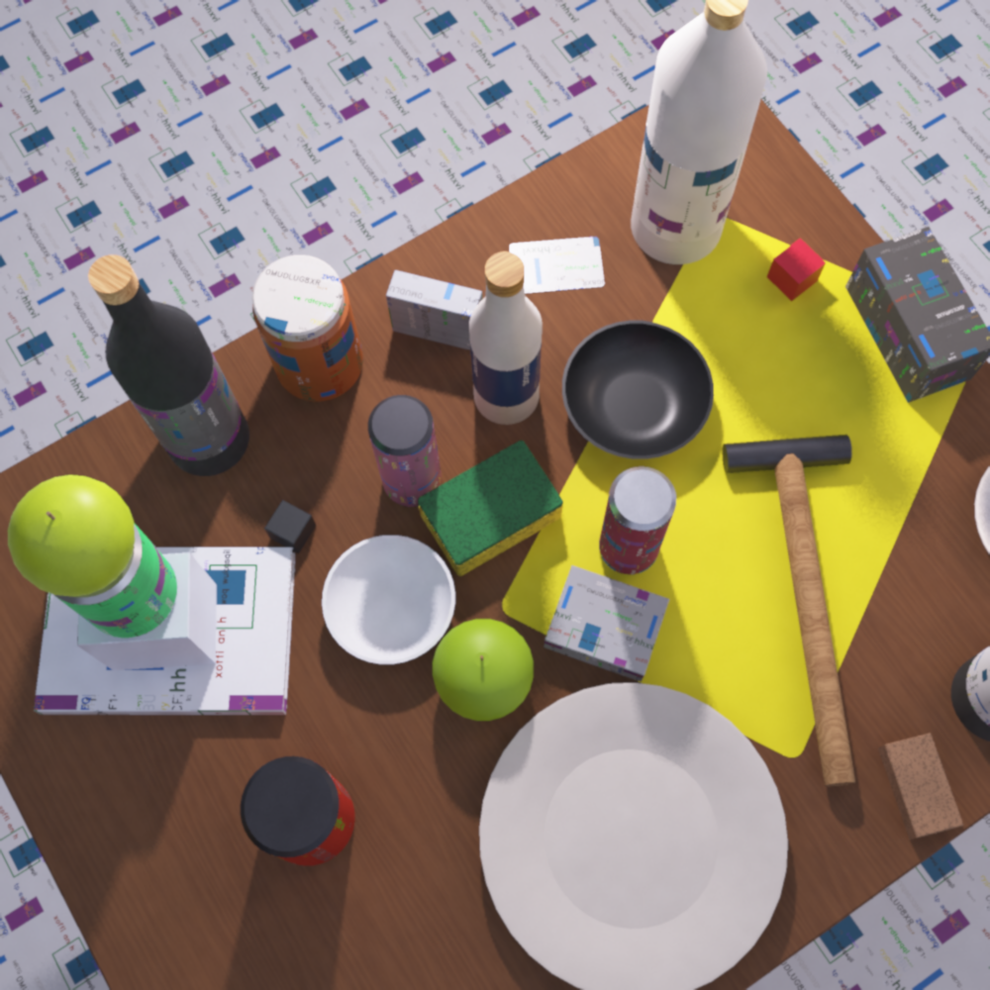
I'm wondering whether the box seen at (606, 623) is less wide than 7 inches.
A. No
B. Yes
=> B.
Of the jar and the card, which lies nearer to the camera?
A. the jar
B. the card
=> A.
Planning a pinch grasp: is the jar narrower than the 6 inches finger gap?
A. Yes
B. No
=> A.
